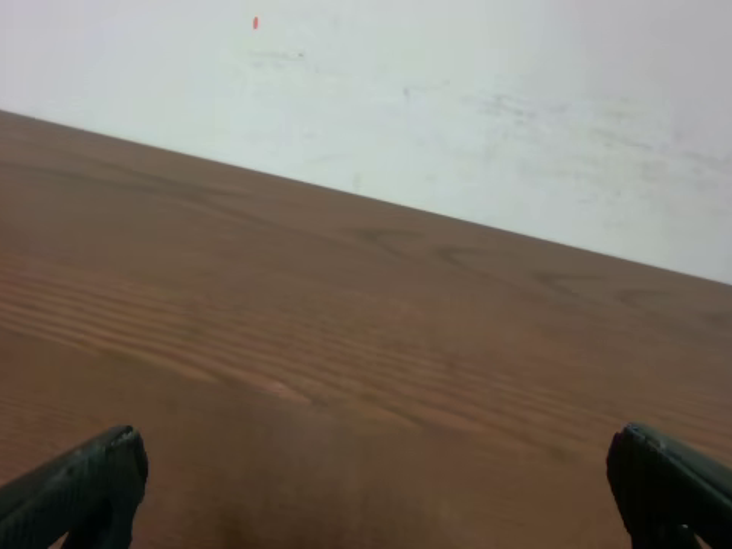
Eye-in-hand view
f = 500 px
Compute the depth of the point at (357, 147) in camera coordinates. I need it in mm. Around 587 millimetres.
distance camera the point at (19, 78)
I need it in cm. I'd estimate 59.9 centimetres.
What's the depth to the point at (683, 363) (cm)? 44.4 centimetres or so.
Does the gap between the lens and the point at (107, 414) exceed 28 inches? no
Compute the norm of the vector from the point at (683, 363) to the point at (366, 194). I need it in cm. Just about 38.3 centimetres.
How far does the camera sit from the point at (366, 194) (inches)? Roughly 24.2 inches.
